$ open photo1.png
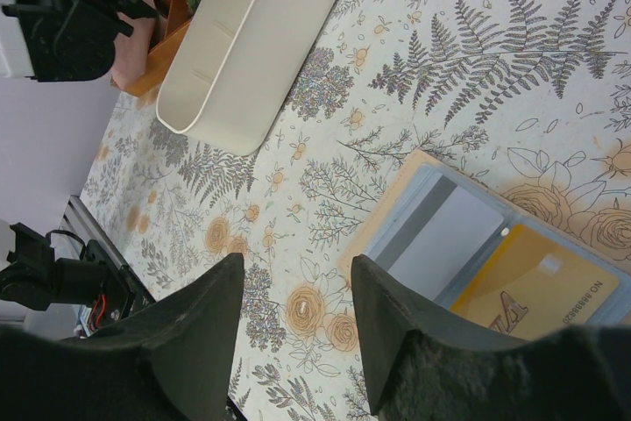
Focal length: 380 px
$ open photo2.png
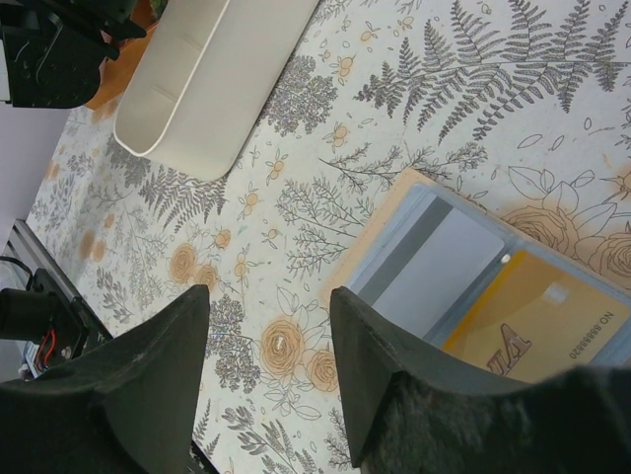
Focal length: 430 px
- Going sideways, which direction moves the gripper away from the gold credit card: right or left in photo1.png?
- Left.
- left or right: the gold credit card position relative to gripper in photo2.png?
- Right.
